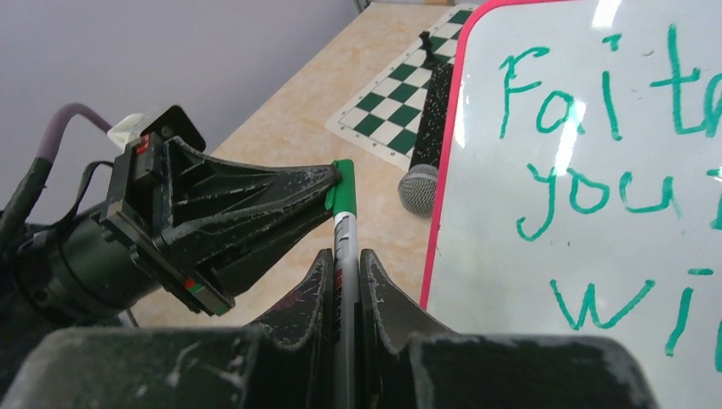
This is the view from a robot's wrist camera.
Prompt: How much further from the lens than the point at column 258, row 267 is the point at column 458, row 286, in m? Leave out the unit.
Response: 0.065

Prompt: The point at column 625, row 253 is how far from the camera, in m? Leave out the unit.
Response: 0.188

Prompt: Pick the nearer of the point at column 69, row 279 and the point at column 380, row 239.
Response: point at column 69, row 279

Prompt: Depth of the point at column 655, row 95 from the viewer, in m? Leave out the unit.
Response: 0.170

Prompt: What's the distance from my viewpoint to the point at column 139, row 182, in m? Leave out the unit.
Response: 0.187

